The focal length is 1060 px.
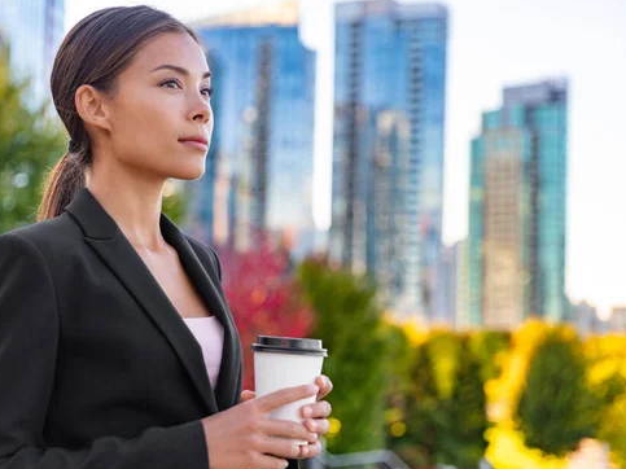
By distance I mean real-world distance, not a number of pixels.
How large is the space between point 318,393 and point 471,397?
2836 cm

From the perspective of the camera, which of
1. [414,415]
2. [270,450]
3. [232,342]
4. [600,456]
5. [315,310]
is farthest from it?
[600,456]

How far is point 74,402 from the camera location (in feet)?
4.52

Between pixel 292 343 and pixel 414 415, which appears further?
pixel 414 415

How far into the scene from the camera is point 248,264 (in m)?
17.2

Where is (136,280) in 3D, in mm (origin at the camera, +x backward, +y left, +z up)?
(-1445, 241, -63)

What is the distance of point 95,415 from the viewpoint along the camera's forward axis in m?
1.38

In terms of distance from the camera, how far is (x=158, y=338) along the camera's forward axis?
1407mm

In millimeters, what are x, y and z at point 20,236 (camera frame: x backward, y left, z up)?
(-1390, 387, -3)

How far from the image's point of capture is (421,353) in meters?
28.9

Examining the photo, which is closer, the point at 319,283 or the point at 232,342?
the point at 232,342

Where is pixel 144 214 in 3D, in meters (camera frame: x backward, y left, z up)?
(-1.60, 0.25, 0.03)

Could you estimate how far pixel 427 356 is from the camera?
94.7ft

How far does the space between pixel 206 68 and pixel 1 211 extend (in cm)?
1523

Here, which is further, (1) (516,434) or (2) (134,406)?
(1) (516,434)

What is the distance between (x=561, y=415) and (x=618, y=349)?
5.04 meters

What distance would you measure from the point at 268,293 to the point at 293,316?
0.58 meters

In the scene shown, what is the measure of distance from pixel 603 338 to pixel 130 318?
36.5 meters

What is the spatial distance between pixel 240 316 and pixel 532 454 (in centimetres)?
1990

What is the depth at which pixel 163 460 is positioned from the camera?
1.31m

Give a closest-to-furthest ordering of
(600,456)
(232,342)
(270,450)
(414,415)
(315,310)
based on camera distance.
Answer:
1. (270,450)
2. (232,342)
3. (315,310)
4. (414,415)
5. (600,456)

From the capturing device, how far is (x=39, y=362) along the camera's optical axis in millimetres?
1327

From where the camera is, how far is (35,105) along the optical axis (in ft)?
58.9
